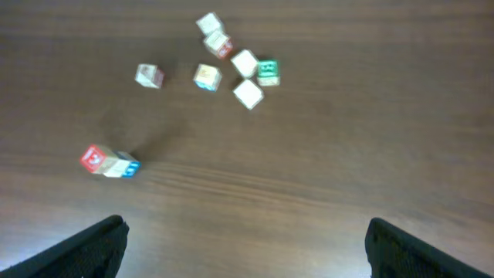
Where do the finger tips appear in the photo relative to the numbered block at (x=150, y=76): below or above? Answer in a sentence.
In the photo, the finger tips are below the numbered block at (x=150, y=76).

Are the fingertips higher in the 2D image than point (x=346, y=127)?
No.

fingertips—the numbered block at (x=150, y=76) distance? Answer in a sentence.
Measured at the fingertips, my distance to the numbered block at (x=150, y=76) is 39.3 centimeters.

